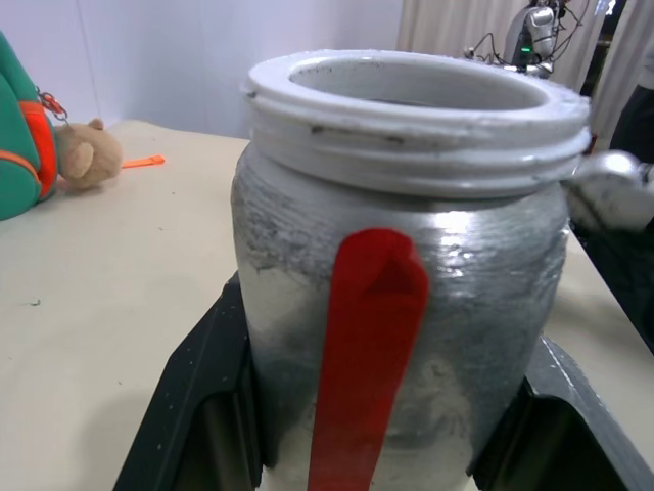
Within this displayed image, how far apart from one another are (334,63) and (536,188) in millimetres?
37

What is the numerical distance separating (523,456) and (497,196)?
0.134 feet

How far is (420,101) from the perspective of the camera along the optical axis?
0.071m

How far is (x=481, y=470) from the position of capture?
0.220 feet

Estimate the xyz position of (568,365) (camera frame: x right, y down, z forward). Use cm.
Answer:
(3.9, 1.9, 6.5)

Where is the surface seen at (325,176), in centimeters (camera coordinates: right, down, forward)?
(0.0, -0.9, 5.3)

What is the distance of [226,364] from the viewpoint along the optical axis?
6.2cm

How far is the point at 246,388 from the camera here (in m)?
0.062

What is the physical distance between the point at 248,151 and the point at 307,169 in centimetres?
1.1

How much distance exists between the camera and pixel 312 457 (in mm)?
62

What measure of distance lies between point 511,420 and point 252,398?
0.132 feet

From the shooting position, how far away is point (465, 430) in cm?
6.0

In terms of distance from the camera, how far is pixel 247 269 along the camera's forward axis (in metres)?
0.059

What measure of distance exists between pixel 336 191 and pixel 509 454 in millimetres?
50

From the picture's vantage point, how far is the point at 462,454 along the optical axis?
63 millimetres

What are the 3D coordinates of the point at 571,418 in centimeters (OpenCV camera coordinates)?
(3.5, 2.5, 5.8)

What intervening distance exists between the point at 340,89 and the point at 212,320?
0.147 ft

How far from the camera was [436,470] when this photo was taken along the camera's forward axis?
0.063 metres
